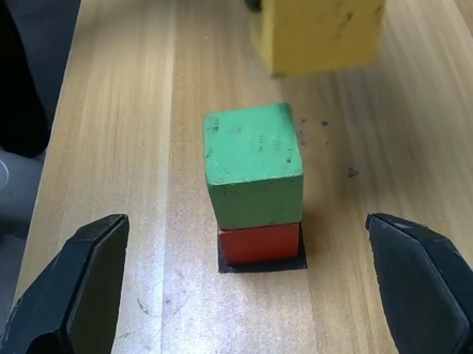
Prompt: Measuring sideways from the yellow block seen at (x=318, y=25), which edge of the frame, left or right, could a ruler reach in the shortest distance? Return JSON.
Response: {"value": "right"}

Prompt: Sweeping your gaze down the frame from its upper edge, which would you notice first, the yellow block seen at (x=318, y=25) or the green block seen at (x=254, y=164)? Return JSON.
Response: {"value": "the yellow block"}

